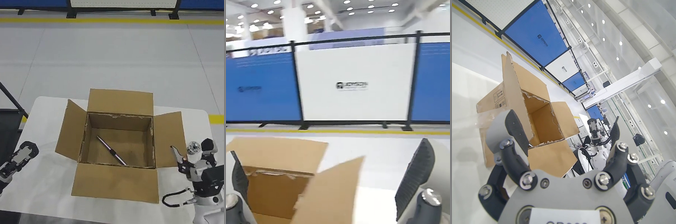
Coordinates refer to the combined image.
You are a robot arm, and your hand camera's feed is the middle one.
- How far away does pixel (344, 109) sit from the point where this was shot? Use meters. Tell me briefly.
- Pixel (344, 109) lies at roughly 2.529 meters from the camera.
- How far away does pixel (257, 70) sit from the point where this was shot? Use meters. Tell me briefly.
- Pixel (257, 70) lies at roughly 2.401 meters from the camera.
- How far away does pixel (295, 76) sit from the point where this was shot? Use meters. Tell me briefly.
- Pixel (295, 76) lies at roughly 2.393 meters from the camera.
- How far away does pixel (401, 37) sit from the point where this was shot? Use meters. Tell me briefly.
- Pixel (401, 37) lies at roughly 2.162 meters from the camera.
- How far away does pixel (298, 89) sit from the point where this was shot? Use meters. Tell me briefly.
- Pixel (298, 89) lies at roughly 2.494 meters from the camera.
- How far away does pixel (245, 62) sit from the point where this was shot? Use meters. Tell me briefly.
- Pixel (245, 62) lies at roughly 2.384 meters from the camera.
